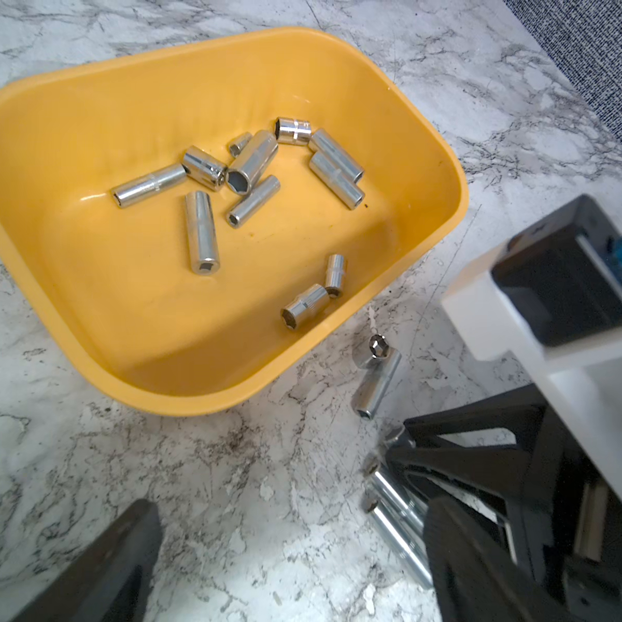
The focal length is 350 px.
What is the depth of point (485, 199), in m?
0.32
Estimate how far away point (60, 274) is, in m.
0.18
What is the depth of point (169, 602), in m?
0.15
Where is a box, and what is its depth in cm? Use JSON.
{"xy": [121, 280], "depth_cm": 18.8}
